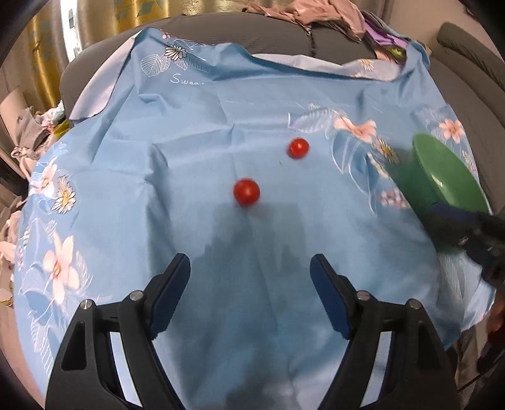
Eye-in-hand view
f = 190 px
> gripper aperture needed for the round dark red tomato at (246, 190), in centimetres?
2.7
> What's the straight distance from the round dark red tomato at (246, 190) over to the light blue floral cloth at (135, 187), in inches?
4.6
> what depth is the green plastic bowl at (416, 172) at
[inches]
6.4
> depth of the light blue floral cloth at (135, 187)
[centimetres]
17.6
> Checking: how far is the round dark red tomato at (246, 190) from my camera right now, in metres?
0.195
